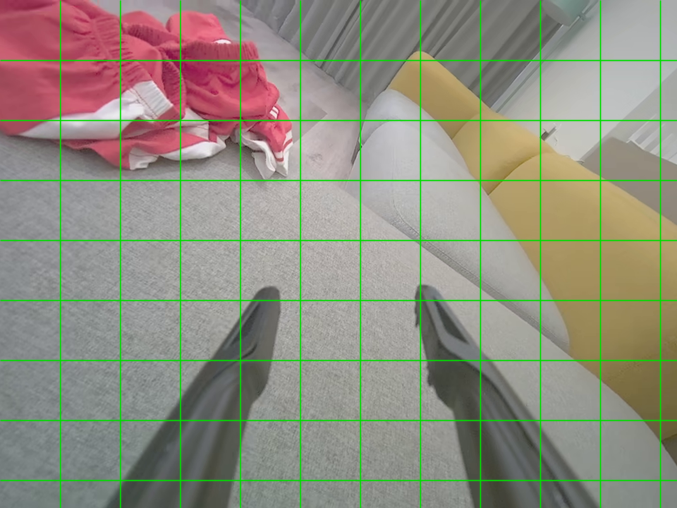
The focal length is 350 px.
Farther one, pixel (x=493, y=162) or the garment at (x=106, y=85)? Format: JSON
{"result": "pixel (x=493, y=162)"}

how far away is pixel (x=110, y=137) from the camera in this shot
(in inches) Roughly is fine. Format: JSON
{"result_in": 9}

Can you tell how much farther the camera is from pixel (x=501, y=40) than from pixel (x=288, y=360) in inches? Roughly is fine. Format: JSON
{"result_in": 116}

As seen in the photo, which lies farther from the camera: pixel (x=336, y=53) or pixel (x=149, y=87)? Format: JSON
{"result": "pixel (x=336, y=53)"}

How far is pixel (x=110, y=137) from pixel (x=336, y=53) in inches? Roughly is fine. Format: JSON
{"result_in": 144}

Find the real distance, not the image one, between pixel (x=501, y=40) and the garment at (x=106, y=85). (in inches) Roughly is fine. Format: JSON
{"result_in": 150}

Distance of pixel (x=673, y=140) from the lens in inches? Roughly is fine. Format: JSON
{"result_in": 62}

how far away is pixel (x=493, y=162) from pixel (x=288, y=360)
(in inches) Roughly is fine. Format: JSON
{"result_in": 73}

